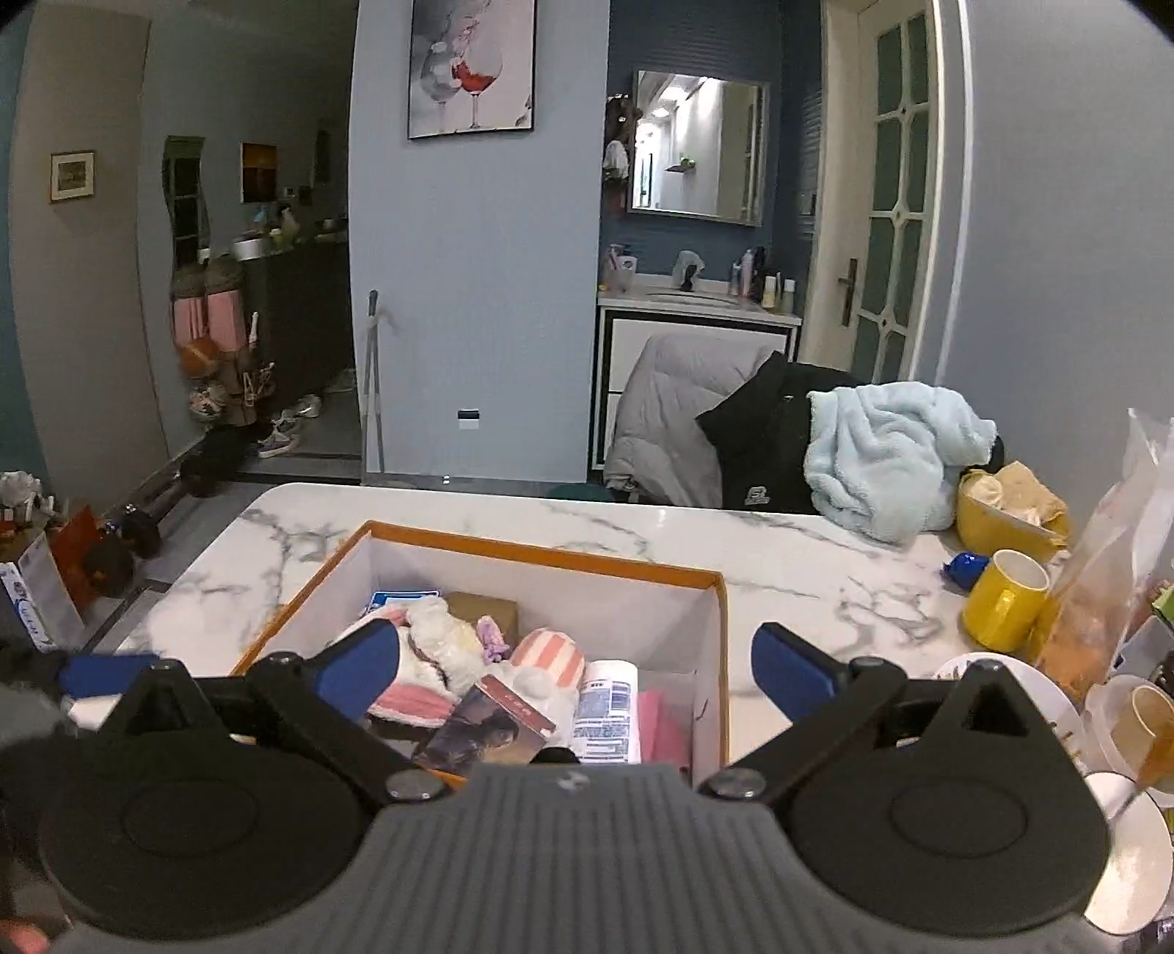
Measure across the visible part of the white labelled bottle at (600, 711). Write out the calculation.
Physical span ≈ 4.3 cm
Endpoints: (576, 711), (637, 711)
Span in the image = 637 − 576 = 61 px
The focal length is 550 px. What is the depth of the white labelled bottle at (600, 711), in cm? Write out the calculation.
Depth = focal length × physical span ÷ span in the image = 550 × 4.3 ÷ 61 = 38.8 cm
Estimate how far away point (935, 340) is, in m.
1.049
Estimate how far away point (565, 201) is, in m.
1.676
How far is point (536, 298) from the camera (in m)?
1.841
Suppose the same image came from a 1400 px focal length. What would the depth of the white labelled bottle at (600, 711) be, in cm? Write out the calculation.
Depth = focal length × physical span ÷ span in the image = 1400 × 4.3 ÷ 61 = 98.7 cm
